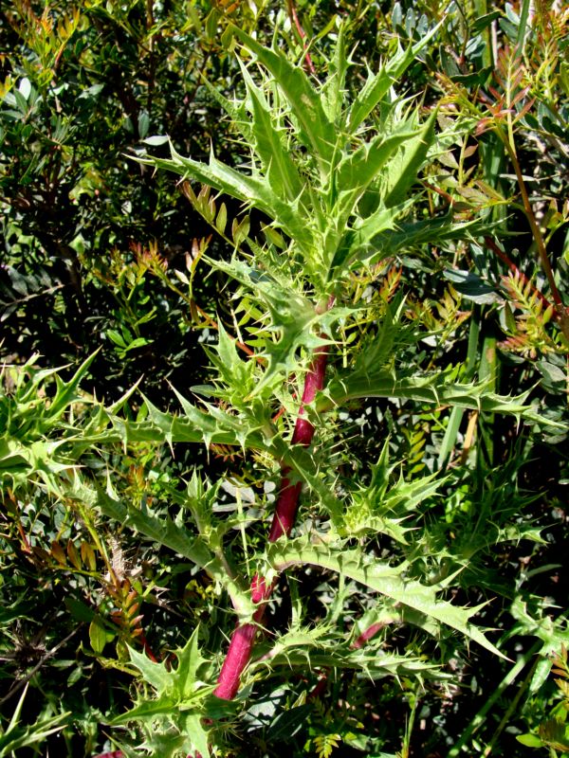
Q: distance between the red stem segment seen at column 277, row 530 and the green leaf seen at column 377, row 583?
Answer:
8.2 cm.
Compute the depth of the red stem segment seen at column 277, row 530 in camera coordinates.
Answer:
75.2 cm.
